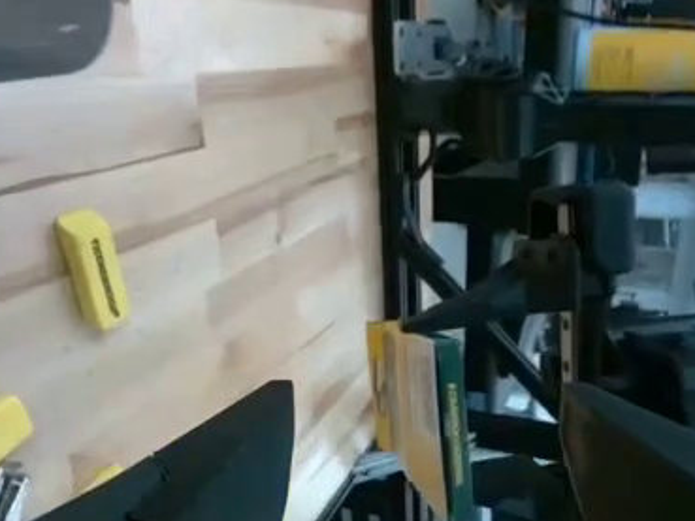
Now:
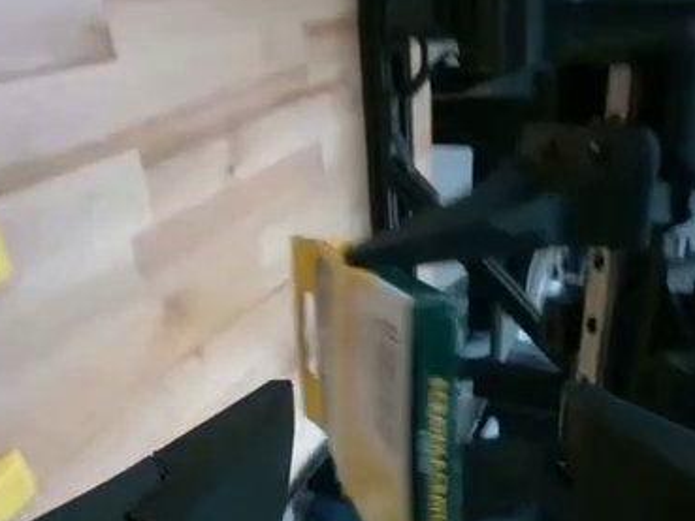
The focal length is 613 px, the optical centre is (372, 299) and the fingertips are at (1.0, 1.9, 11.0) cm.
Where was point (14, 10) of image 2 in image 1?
[143, 112]
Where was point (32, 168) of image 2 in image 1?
[143, 232]
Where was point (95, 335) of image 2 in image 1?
[176, 370]
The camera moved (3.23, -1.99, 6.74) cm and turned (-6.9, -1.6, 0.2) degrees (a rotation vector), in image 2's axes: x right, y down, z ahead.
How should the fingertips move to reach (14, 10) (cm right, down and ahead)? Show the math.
In image 1: (143, 112)
Lens distortion: small
Without the rotation = (143, 112) rotated by (6.9, 1.6, -0.2) degrees = (152, 31)
Disparity in x = 152 − 14 = 138 px
Pixels from centre = 152 − 372 = -220 px
Depth = (focal length × move right − pixels from centre × move ahead) / disparity = (613 × 3.23 − (-220) × 6.74) / 138 = (1979.99 − (-1482.8)) / 138 = 3462.79 / 138 = 25.1 cm
Right of the camera ≈ -14.9 cm
Down from the camera ≈ -12.0 cm
Offset = (right, down, depth) − fingertips = (-14.9, -12.0, 25.1) − (1.0, 1.9, 11.0) = (-15.9, -13.9, 14.1) cm
If I closed now, would that point be between the fingertips? no
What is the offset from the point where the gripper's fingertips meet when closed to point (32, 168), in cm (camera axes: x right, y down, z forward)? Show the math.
In image 1: (143, 232)
Lens distortion: small
Without the rotation = (143, 232) rotated by (6.9, 1.6, -0.2) degrees = (157, 158)
Disparity in x = 157 − 32 = 125 px
Pixels from centre = 157 − 372 = -215 px
Depth = (focal length × move right − pixels from centre × move ahead) / disparity = (613 × 3.23 − (-215) × 6.74) / 125 = (1979.99 − (-1449.1)) / 125 = 3429.09 / 125 = 27.4 cm
Right of the camera ≈ -15.4 cm
Down from the camera ≈ -5.9 cm
Offset = (right, down, depth) − fingertips = (-15.4, -5.9, 27.4) − (1.0, 1.9, 11.0) = (-16.4, -7.8, 16.4) cm
If I closed now, would that point be between the fingertips? no
